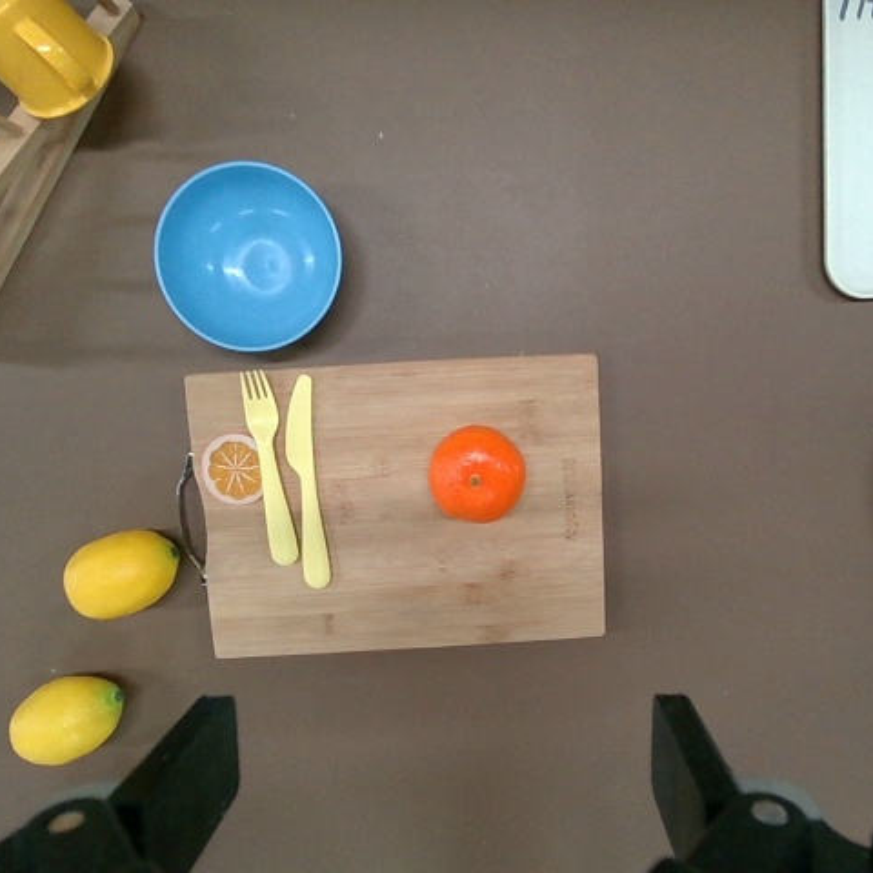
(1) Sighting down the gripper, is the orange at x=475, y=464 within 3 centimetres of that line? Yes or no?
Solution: Yes
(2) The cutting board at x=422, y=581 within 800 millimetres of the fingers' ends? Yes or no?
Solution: Yes
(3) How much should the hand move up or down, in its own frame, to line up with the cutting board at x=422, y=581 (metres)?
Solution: Shift 0.087 metres down.
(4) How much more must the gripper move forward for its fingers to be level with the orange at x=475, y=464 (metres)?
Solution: That'd be 0.354 metres.
